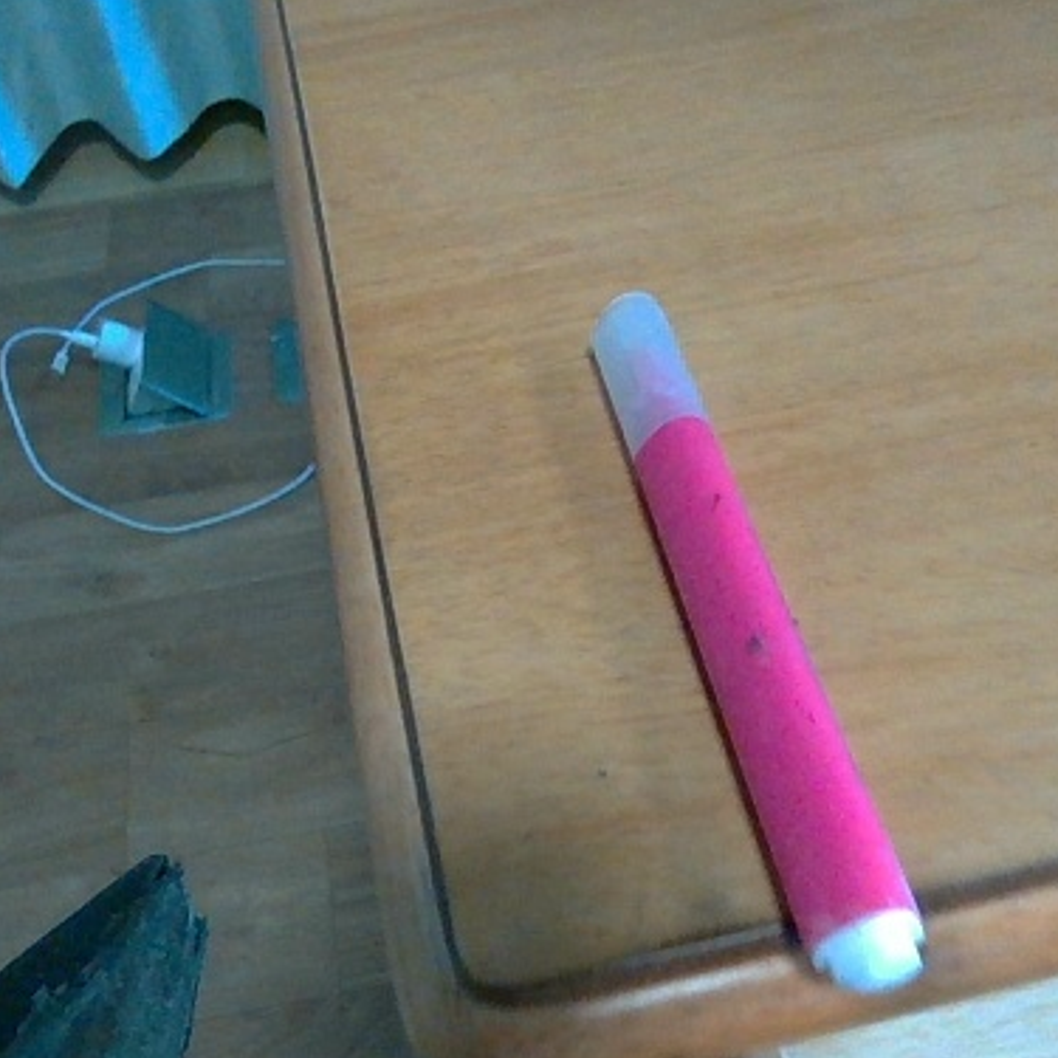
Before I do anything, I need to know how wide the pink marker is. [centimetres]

Roughly 1.5 centimetres

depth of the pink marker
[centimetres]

Roughly 14.7 centimetres

